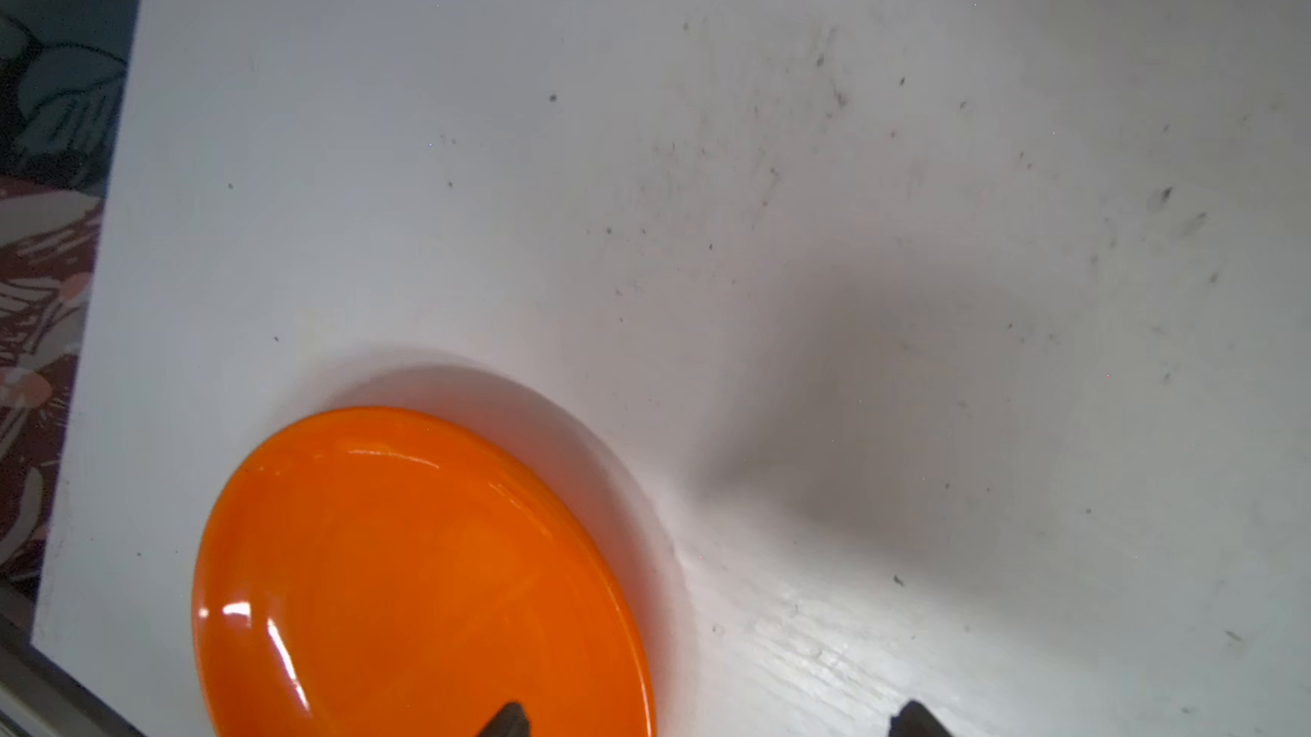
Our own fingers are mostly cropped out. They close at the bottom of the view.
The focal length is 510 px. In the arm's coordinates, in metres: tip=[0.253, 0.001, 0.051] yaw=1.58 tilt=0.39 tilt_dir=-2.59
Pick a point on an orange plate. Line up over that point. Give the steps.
Orange plate: pixel (391, 622)
Where the gripper would land: (735, 614)
Gap right in the image ≈ -0.107 m
Gap up in the image ≈ -0.012 m
Image right, in the arm's axes = (cos(yaw), sin(yaw)) = (cos(1.58), sin(1.58)) = (-0.009, 1.000)
Image up, in the arm's axes = (-sin(yaw), cos(yaw)) = (-1.000, -0.009)
Move = gap right × image right + gap up × image up = -0.107 × (-0.009, 1.000) + (-0.012) × (-1.000, -0.009) = (0.013, -0.107) m
New position = tip + move = (0.253, 0.001) + (0.013, -0.107) = (0.266, -0.106) m
Length of the move = √(0.013² + (-0.107)²) = 0.108 m
Lined up already (within 0.02 m)? 0.108 ≥ 0.02, so no
